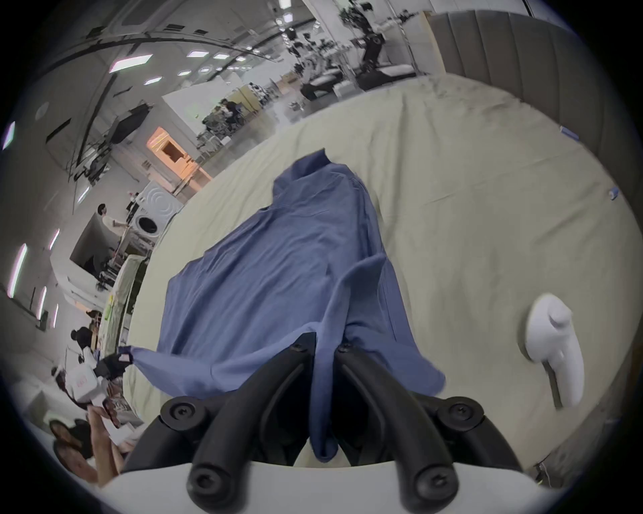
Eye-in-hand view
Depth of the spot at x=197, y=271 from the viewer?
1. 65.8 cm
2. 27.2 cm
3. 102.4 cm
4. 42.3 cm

4

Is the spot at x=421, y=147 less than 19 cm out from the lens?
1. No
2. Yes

1

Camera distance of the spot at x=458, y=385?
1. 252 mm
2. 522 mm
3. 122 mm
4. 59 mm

3

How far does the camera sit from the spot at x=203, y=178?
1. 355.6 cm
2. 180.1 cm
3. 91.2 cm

1

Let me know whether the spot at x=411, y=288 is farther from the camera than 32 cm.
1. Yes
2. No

2

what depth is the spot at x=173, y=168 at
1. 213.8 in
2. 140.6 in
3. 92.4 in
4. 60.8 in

1

